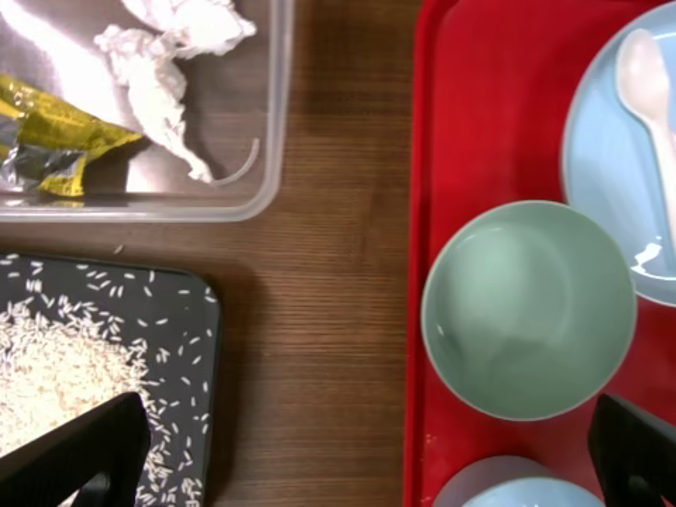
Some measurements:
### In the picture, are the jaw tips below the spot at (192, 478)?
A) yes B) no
B

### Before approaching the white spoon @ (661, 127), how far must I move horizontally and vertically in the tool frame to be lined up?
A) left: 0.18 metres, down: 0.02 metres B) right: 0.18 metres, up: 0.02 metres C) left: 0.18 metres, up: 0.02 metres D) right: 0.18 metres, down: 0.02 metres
B

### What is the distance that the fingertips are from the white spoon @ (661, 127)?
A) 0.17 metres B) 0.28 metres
B

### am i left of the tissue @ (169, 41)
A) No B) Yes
A

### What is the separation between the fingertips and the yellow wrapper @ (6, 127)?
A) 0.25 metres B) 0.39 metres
A

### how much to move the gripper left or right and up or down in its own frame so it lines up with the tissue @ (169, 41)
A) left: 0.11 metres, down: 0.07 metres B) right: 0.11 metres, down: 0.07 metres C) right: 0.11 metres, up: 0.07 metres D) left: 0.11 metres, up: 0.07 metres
D

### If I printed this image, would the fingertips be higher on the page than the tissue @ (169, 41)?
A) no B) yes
A

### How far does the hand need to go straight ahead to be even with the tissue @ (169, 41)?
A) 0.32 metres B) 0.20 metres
B

